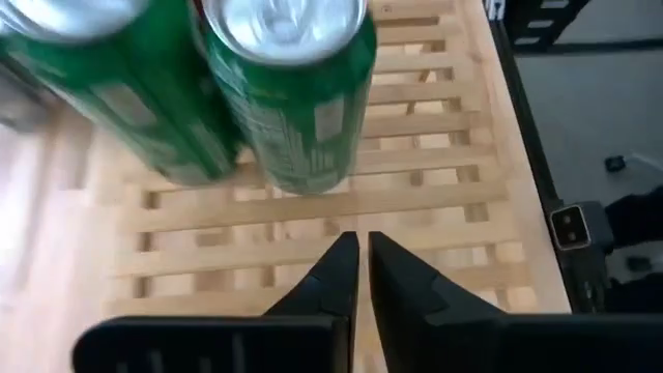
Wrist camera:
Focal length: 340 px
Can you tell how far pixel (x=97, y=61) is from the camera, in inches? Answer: Pixel (x=97, y=61) is at a depth of 4.5 in.
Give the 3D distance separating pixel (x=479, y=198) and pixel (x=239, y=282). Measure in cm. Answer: Straight-line distance, pixel (x=479, y=198) to pixel (x=239, y=282): 16.4 cm.
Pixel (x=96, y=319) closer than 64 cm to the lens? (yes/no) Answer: Yes.
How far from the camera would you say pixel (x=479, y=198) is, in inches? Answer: Pixel (x=479, y=198) lies at roughly 8.8 in from the camera.
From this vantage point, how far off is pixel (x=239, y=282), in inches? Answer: The distance from the camera to pixel (x=239, y=282) is 8.0 in.
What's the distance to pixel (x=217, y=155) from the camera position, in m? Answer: The estimated depth of pixel (x=217, y=155) from the camera is 0.191 m.
